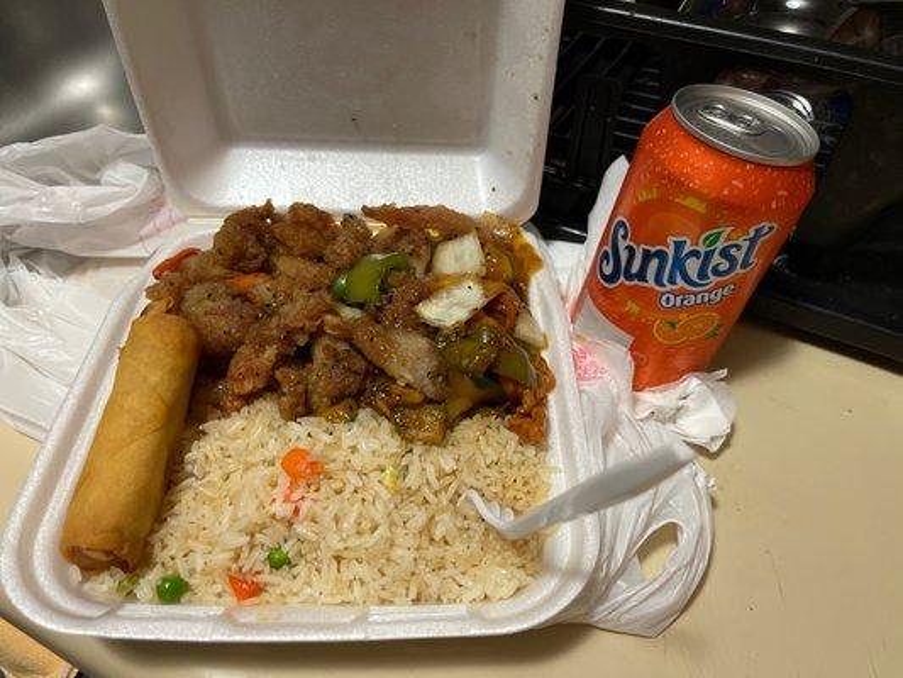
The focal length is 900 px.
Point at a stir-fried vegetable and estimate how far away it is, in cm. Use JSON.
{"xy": [368, 277], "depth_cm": 42.4}
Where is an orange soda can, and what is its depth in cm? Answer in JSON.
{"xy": [695, 227], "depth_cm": 36.5}
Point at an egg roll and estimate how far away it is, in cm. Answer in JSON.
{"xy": [132, 446], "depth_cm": 36.5}
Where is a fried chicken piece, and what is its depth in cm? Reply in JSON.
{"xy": [305, 231], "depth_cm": 45.0}
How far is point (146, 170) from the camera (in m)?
0.51
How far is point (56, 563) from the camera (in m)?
0.35
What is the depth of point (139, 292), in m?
0.44
